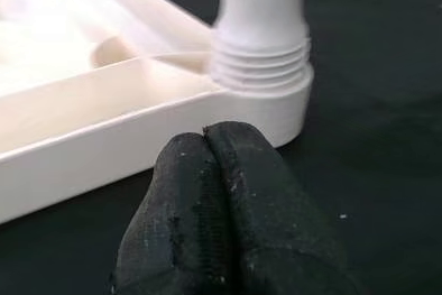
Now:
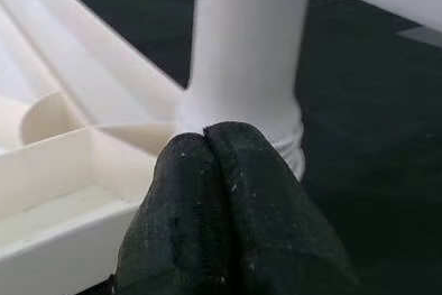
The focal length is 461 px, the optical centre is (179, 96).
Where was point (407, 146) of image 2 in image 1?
[438, 104]
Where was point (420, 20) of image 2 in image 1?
out of view
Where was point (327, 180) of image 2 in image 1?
[356, 131]
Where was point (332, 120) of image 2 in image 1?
[365, 82]
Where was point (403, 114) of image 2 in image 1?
[436, 78]
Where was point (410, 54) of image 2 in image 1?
out of view
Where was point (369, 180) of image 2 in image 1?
[397, 132]
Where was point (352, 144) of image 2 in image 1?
[383, 102]
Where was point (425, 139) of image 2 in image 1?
out of view
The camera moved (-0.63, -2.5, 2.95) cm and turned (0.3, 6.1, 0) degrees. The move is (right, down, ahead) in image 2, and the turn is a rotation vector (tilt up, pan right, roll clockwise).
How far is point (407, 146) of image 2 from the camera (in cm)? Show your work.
Match in image 1: (438, 104)
Lens distortion: small
With the camera's turn undone = (438, 104) rotated by (-0.3, -6.1, 0) degrees = (377, 106)
Parallax in y = 106 - 146 = -40 px
Pixels from centre = 106 - 96 = 10 px
Depth = (focal length * move down - pixels from centre * move ahead) / parallax = (461 * (-2.5) - 10 * 2.95) / (-40) = (-1152.5 - 29.5) / (-40) = -1182 / (-40) = 29.6 cm
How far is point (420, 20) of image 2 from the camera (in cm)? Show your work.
Match in image 1: out of view, so can't triangulate
Depth by eye ~ 49.1 cm
